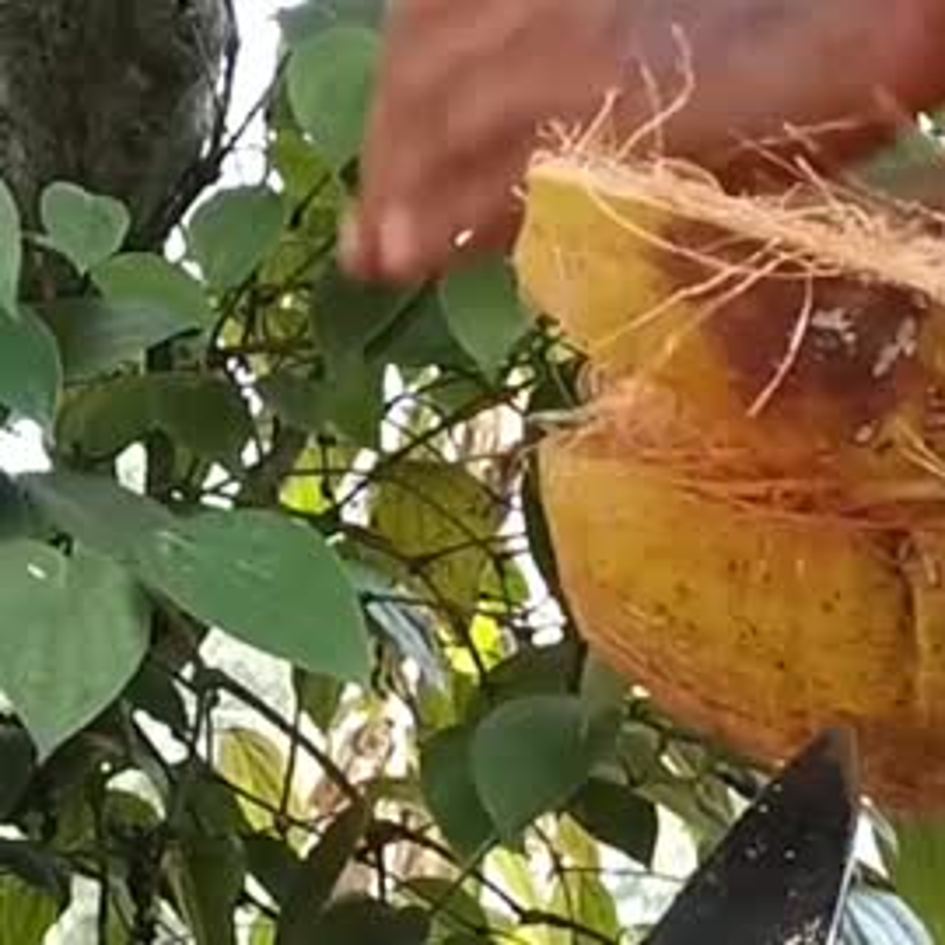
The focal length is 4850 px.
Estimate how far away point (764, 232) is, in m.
1.191
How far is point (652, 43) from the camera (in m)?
1.298
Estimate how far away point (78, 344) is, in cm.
184.3
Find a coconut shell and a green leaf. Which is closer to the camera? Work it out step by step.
Coconut shell: pixel (834, 523), depth ≈ 122.6 cm
Green leaf: pixel (222, 568), depth ≈ 167.2 cm
Depths: 122.6 < 167.2
Closer: coconut shell
